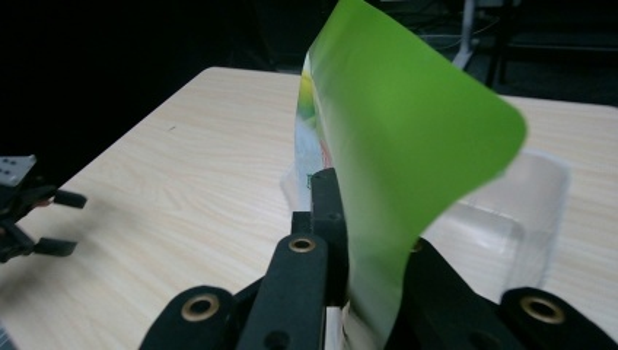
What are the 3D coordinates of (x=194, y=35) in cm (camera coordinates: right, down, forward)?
(-52.8, -64.4, 146.2)

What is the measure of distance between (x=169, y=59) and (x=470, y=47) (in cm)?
149.4

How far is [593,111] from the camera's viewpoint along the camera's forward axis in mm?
410

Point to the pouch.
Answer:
(408, 153)

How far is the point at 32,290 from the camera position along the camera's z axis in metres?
0.44

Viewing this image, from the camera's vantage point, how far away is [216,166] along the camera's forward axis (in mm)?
524

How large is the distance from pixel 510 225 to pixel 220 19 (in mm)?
1598

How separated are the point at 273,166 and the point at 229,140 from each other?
0.409 feet

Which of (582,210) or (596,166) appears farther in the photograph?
(596,166)

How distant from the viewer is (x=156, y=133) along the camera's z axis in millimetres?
646

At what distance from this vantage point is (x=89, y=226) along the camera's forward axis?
1.651ft

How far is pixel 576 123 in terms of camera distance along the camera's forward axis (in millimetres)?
404

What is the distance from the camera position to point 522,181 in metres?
0.31

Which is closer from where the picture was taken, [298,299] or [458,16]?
[298,299]

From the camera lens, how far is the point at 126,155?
24.36 inches

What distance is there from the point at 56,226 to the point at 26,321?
0.17 m

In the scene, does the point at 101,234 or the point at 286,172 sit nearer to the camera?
the point at 286,172

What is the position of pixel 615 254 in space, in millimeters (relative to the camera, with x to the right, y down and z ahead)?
(286, 74, 293)
